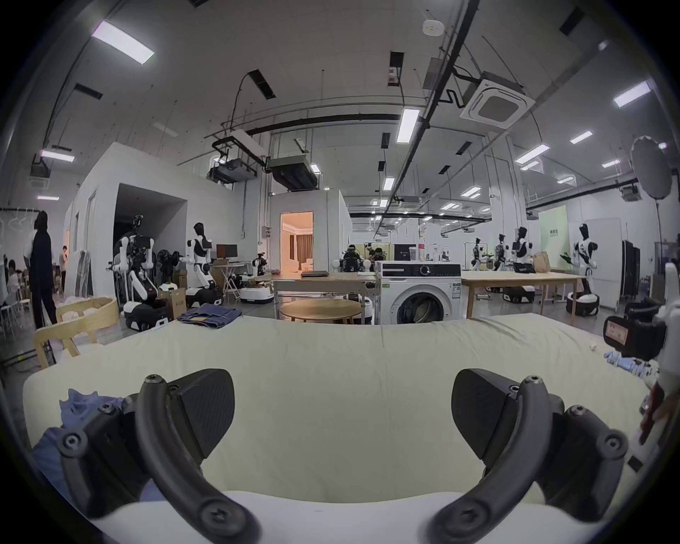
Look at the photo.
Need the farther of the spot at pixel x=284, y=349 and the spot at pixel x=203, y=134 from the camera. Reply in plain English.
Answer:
Comparing the spot at pixel x=203, y=134 and the spot at pixel x=284, y=349, the more distant object is the spot at pixel x=203, y=134.
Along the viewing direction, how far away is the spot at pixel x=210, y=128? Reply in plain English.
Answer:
Measured from the camera, the spot at pixel x=210, y=128 is 4.28 m away.
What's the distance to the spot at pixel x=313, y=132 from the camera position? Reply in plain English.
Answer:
From where the picture was taken, the spot at pixel x=313, y=132 is about 5.70 m away.
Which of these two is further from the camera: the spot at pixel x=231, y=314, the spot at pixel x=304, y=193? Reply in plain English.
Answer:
Of the two, the spot at pixel x=231, y=314 and the spot at pixel x=304, y=193, the farther is the spot at pixel x=304, y=193.
